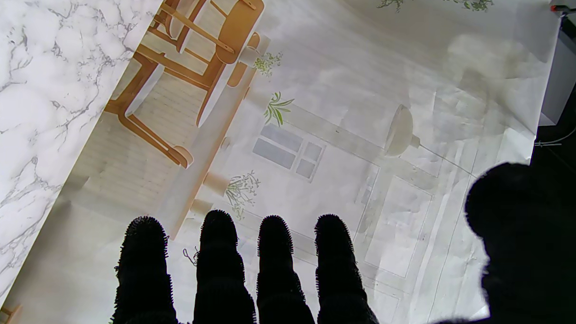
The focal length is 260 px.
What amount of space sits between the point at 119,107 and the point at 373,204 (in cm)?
57.8

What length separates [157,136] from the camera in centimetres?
50.8

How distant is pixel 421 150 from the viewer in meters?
0.68

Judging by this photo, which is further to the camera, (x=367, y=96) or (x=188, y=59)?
(x=367, y=96)

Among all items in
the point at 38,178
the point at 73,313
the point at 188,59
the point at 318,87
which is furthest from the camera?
the point at 318,87

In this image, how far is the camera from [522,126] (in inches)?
31.16

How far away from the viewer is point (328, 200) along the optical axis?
0.59m

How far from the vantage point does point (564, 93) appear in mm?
1708

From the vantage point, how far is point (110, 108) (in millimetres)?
476

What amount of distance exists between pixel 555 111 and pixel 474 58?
59.21 inches

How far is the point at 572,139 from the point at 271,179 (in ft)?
7.86

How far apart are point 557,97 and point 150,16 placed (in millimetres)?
2355

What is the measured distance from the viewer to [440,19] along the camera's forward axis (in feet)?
2.57

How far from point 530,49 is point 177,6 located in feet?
3.57

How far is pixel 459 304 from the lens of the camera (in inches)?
26.35

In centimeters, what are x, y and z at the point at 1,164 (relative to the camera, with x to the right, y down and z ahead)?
(-27.7, 0.2, 23.9)

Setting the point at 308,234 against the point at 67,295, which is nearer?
the point at 67,295

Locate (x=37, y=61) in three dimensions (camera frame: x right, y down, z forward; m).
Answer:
(-0.226, -0.091, 0.227)

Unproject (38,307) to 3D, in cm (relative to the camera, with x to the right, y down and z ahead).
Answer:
(-38.1, 22.2, 37.4)

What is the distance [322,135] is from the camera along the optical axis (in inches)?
24.16

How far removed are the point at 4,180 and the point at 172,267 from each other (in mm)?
298

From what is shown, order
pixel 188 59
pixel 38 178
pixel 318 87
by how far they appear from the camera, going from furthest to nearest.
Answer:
pixel 318 87 → pixel 188 59 → pixel 38 178

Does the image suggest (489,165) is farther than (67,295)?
Yes
